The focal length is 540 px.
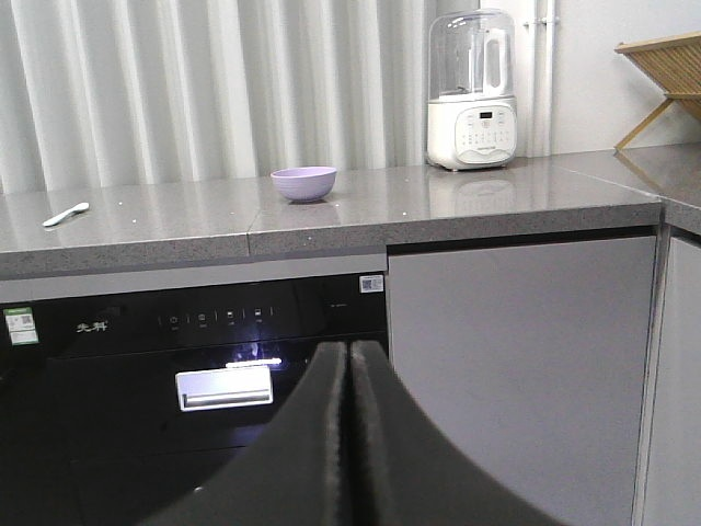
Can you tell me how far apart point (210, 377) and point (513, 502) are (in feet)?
3.119

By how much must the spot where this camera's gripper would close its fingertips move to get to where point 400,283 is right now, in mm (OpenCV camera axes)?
(83, 34, 799)

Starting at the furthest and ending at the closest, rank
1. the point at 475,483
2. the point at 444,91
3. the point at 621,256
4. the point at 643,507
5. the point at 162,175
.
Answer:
the point at 162,175 → the point at 444,91 → the point at 643,507 → the point at 621,256 → the point at 475,483

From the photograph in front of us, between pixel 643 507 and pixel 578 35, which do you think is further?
pixel 578 35

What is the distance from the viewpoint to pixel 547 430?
3.343 ft

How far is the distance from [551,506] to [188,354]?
2.480 ft

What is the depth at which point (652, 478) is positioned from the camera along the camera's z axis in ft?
3.340

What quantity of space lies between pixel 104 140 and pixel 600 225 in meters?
1.221

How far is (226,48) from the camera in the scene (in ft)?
4.576

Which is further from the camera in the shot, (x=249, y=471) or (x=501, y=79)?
(x=501, y=79)

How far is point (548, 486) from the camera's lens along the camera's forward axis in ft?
3.467

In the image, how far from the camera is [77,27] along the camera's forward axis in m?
1.355

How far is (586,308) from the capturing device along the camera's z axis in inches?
37.33

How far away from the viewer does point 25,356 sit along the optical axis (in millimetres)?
922

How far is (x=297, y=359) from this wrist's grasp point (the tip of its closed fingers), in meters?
0.857

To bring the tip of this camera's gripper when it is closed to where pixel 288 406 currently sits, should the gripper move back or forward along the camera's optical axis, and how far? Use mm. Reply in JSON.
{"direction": "back", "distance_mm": 31}

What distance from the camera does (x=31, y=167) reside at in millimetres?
1494

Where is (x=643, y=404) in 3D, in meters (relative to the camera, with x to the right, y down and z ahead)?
(0.535, 0.292, 1.005)

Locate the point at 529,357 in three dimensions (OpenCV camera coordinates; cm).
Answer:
(31.7, 19.9, 97.2)

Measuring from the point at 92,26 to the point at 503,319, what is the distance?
1.215m

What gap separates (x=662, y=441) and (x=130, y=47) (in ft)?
4.752

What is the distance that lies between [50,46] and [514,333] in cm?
133.3

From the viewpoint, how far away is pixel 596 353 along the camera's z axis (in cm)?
97.5

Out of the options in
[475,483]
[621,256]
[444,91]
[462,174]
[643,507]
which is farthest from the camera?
[444,91]

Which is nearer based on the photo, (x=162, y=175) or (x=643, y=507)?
(x=643, y=507)

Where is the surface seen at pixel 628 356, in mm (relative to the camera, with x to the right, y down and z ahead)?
(494, 198, 980)

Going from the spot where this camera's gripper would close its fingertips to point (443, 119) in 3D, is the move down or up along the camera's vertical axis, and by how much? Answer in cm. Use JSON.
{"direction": "up", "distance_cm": 33.0}
